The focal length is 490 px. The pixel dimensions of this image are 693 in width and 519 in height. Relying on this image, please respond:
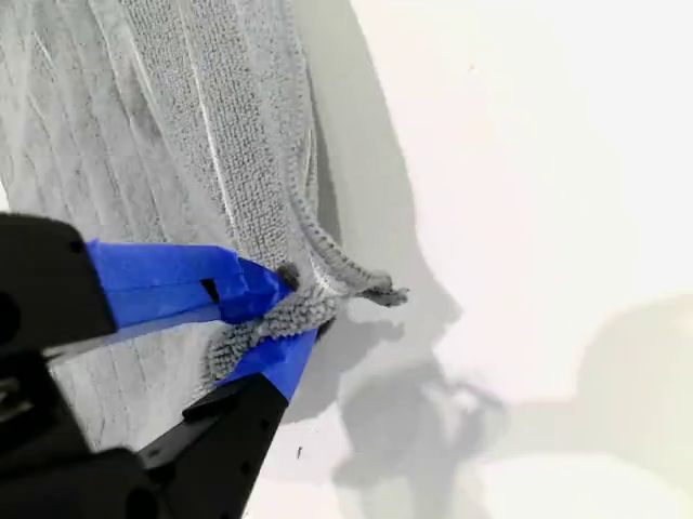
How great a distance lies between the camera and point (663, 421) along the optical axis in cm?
13.4

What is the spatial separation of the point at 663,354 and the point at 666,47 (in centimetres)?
7.8

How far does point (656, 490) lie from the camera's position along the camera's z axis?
0.446 ft

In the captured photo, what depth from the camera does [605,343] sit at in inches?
5.48

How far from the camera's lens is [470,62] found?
0.471 feet

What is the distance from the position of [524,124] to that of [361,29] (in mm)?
62

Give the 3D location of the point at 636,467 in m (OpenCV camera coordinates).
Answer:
(0.081, 0.059, 0.139)

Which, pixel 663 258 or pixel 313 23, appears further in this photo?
pixel 313 23

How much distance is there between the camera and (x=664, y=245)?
0.413 ft

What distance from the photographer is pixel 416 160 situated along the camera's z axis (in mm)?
160

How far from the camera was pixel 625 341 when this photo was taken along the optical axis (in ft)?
0.445

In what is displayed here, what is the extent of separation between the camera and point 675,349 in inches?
5.07

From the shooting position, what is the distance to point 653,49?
11.9 cm

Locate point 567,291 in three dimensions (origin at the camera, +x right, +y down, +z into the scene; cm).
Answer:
(6.3, 0.9, 14.2)

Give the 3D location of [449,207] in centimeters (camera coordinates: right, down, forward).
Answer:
(3.2, -1.7, 15.7)

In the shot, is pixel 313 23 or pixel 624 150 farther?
pixel 313 23

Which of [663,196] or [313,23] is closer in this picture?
[663,196]

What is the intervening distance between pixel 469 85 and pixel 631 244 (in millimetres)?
63

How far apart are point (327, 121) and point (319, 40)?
27 mm

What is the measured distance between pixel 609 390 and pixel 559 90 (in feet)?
0.281

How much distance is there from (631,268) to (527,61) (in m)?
0.063
